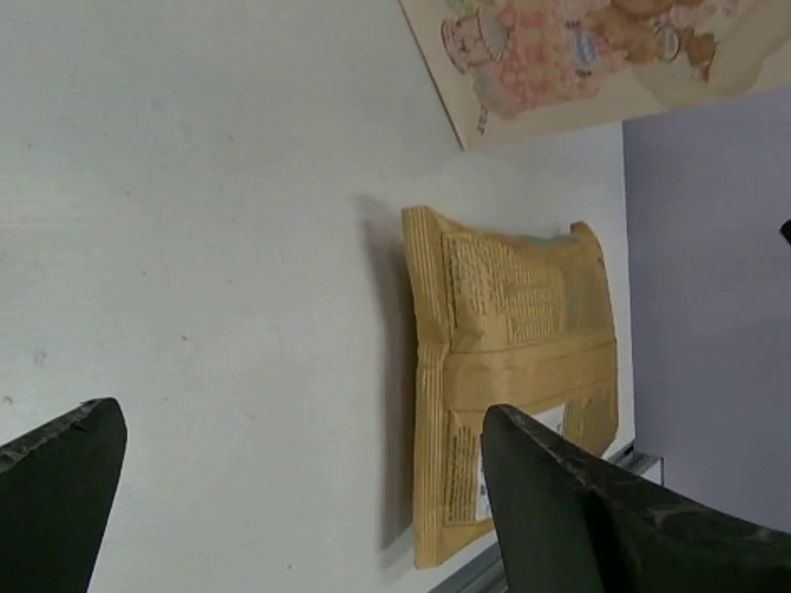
The approach depth from the fingertips to the paper bag at (585,17) is about 288 mm.
To bring the tool in line with the paper bag at (585,17), nudge it right.
The TCP must translate sideways to align with the chip bag at (510,371), by 116 mm to the right.
